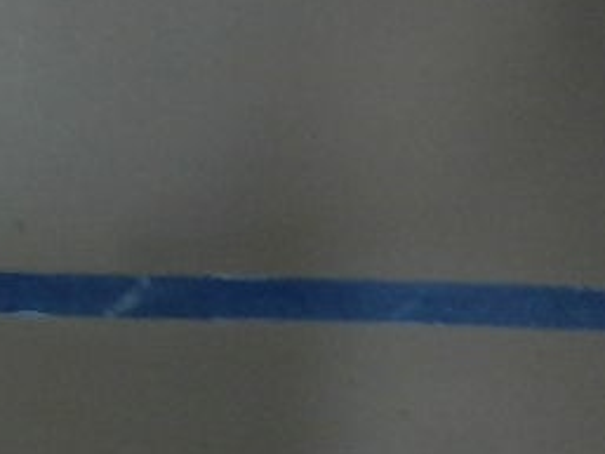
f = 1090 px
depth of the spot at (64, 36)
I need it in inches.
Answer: About 9.0 inches.
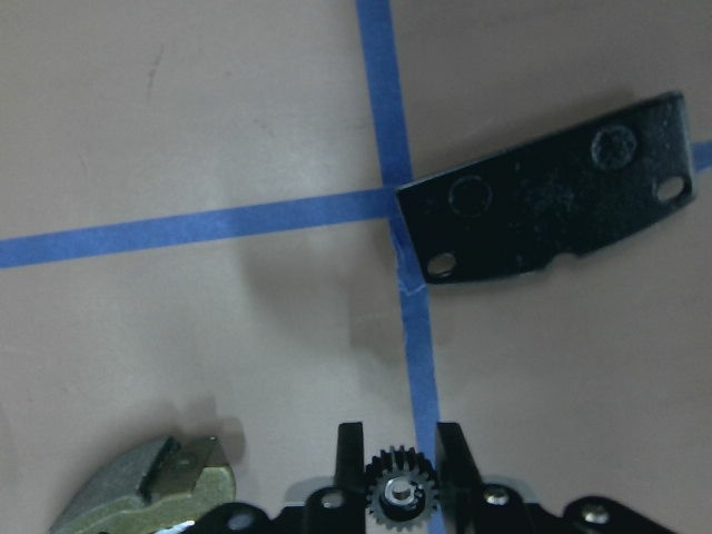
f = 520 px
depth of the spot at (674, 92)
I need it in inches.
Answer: About 6.0 inches.
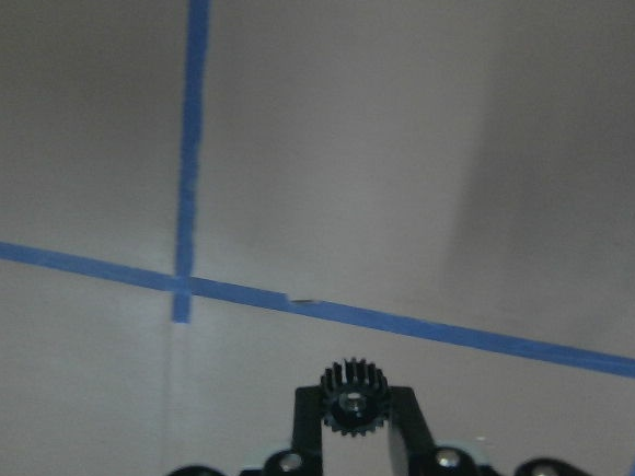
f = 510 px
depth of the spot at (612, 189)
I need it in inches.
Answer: About 8.8 inches.
